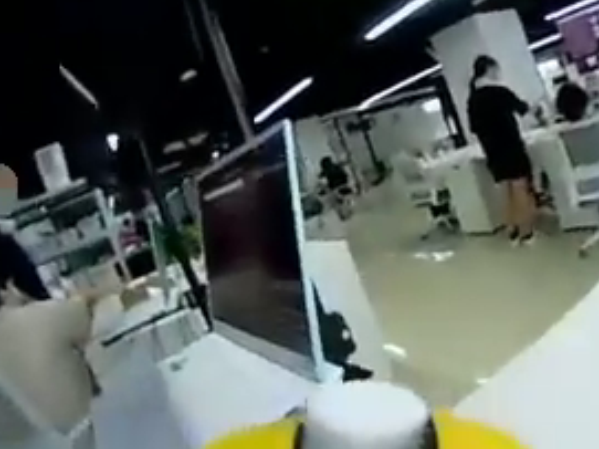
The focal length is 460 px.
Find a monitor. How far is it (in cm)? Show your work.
Position in the image: (250, 209)
Endpoints: (242, 148), (270, 358)
Apparent size = sqrt((270 - 242)^2 + (358 - 148)^2) = 212 px
True size: about 24.0 cm
Depth = focal length * true size / apparent size = 460 * 24.0 / 212 = 52.1 cm
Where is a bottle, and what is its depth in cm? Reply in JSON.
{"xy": [370, 419], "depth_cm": 11.1}
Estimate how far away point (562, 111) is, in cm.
248.8
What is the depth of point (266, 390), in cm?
43.8
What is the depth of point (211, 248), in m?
0.660
